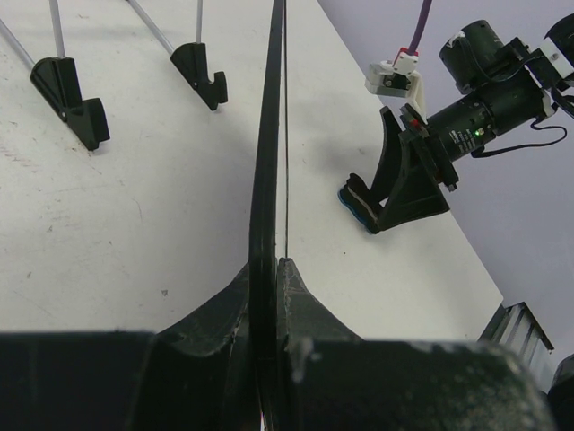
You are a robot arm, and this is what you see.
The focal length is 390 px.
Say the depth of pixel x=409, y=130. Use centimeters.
~39.0 cm
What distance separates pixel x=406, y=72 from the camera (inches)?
~14.9 in
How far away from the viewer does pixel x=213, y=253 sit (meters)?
~0.326 m
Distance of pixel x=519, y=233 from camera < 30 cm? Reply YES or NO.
NO
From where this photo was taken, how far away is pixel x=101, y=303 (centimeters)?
~25.0 cm
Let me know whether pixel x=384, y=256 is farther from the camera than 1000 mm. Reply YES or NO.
NO
